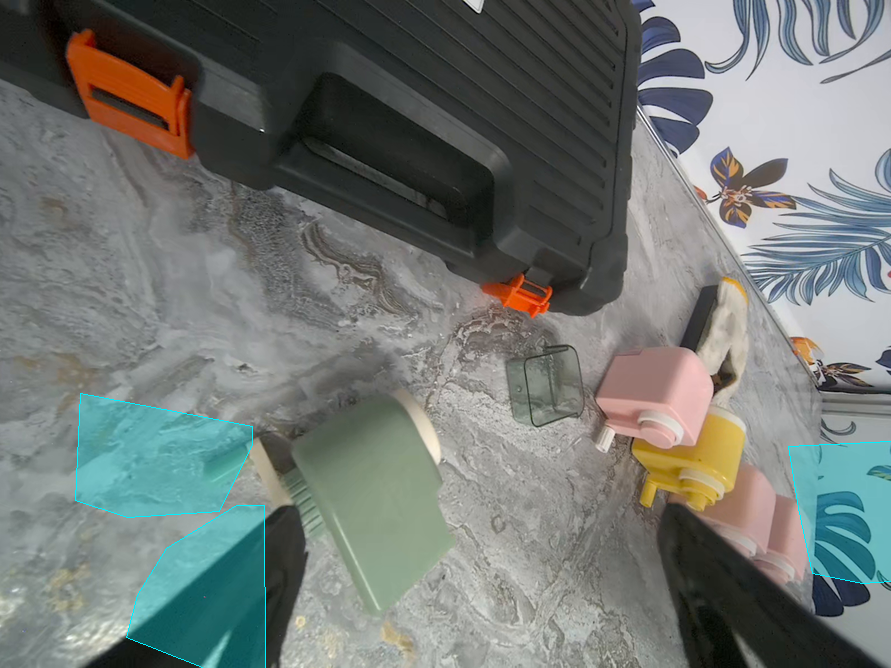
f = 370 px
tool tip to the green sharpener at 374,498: 10.5 cm.
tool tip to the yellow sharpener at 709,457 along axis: 17.3 cm.
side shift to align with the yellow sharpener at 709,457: 19.5 cm to the right.
